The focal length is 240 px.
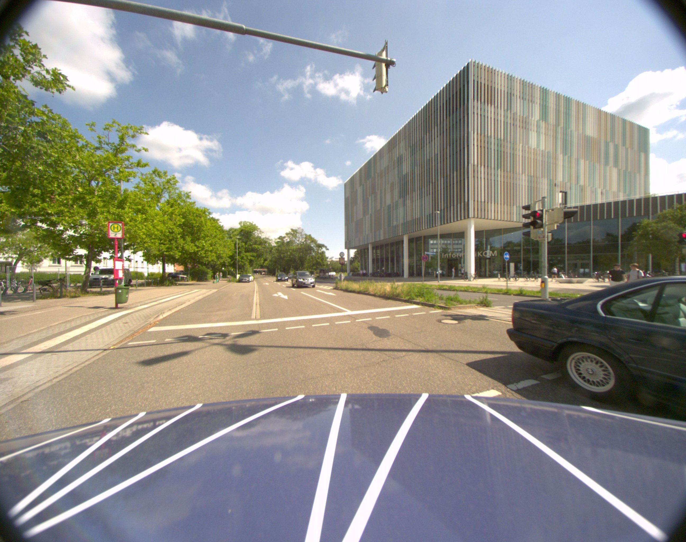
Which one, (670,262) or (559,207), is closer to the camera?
(670,262)

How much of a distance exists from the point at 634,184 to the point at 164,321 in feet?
235

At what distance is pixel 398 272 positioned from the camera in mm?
50185

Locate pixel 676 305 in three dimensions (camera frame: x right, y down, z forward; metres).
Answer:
(3.06, 0.30, 2.22)

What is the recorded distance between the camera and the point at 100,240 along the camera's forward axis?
1419 cm

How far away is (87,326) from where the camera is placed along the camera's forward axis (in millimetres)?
6952

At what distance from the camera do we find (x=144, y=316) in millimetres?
8171

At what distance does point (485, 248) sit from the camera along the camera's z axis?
1570 inches

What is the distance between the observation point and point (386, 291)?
12.9 m

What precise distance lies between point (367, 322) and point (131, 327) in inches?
275

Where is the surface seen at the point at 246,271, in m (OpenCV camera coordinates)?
(-21.42, -0.58, 52.39)

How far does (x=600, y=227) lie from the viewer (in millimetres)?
32325

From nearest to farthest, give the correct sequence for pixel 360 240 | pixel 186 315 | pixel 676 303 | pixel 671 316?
pixel 676 303
pixel 671 316
pixel 186 315
pixel 360 240

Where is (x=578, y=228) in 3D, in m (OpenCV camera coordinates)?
(32.73, -6.25, 33.64)

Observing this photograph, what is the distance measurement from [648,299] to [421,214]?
1552 inches

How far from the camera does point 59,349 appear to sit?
17.4 feet

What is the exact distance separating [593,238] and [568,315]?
1684 inches

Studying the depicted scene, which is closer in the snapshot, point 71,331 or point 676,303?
point 676,303

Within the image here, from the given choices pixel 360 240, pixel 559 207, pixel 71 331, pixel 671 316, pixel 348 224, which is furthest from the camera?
pixel 348 224

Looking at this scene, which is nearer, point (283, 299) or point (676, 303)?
point (676, 303)

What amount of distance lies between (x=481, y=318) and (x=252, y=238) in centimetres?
7380

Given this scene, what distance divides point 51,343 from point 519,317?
9544mm

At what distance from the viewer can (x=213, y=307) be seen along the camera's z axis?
38.2ft
